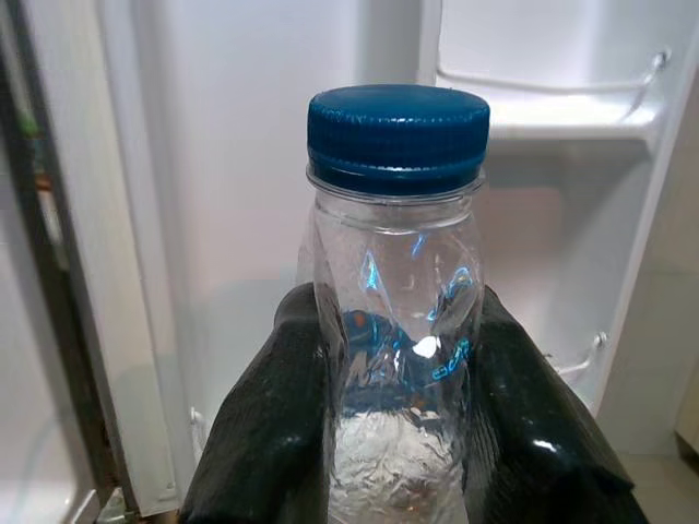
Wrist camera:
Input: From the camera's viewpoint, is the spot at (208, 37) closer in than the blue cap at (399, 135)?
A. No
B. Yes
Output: A
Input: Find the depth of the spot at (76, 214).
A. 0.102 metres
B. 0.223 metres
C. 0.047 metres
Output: B
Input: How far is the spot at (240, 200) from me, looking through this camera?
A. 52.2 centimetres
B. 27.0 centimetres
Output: B
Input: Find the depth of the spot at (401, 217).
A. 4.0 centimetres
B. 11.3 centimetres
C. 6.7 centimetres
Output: C
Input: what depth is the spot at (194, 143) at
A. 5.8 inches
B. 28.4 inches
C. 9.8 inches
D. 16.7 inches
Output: C
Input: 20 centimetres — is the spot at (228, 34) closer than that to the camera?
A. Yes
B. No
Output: B
